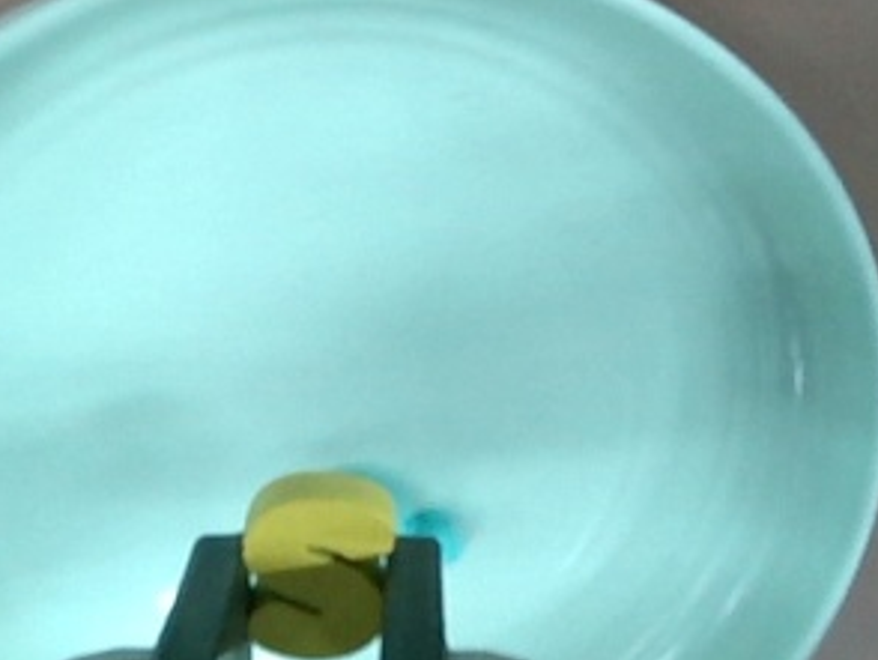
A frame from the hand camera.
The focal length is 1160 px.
To fit around the yellow letter located at (321, 553), the fingers should spread 0.7 inches.
In this image, the depth of the green plate located at (332, 216) is roughly 7.8 inches.
In this image, the depth of the yellow letter located at (321, 553) is roughly 5.9 inches.
